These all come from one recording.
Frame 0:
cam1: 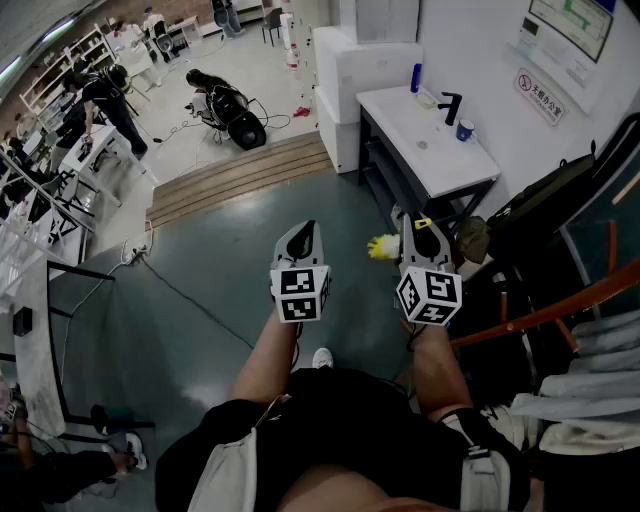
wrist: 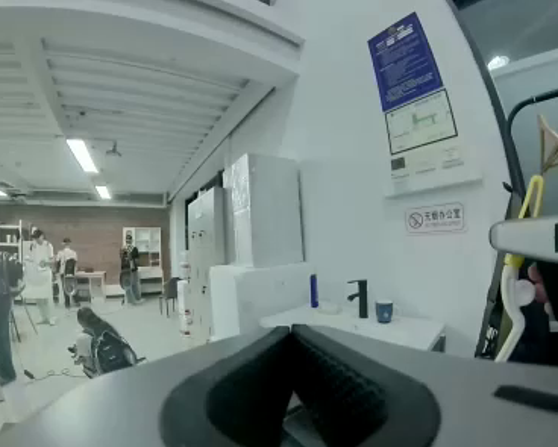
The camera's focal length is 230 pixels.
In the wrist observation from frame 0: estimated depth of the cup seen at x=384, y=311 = 2.9 feet
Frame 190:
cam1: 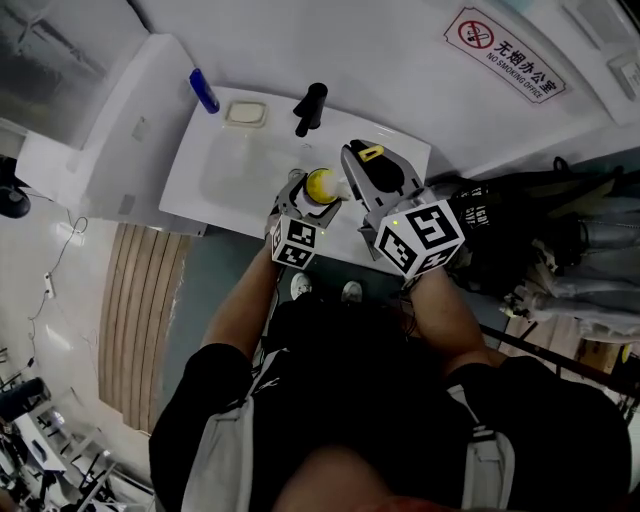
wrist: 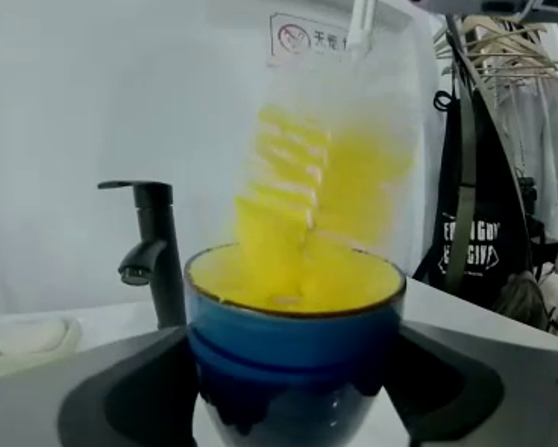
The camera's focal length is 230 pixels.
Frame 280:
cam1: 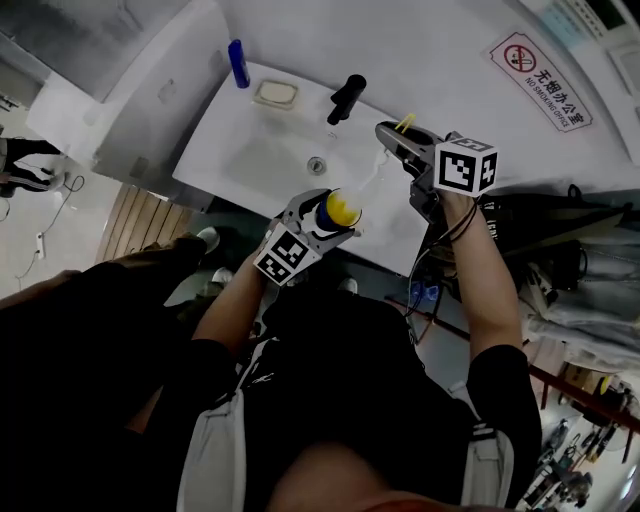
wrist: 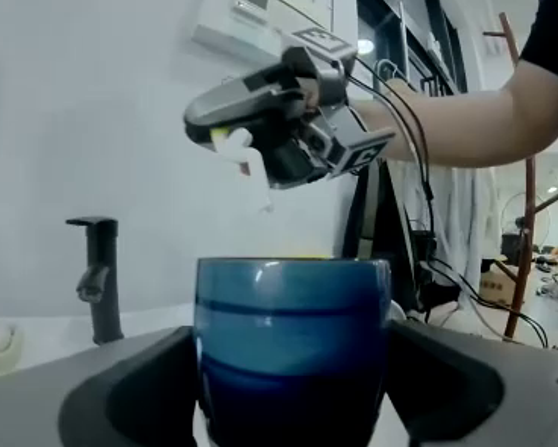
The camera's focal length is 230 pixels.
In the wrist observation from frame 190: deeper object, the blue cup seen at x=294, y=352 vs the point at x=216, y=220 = the point at x=216, y=220
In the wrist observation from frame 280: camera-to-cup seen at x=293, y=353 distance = 0.2 feet
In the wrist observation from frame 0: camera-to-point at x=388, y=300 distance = 3.1 feet
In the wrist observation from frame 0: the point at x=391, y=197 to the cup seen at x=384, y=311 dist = 1.7 feet
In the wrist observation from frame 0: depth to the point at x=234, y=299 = 3.7 feet
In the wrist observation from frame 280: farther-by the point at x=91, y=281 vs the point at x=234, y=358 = 0.4 feet
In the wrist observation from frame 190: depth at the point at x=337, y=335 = 0.2 feet
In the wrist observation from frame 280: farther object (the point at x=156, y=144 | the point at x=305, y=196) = the point at x=305, y=196
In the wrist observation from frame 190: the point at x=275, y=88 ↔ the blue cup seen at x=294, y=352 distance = 1.3 feet
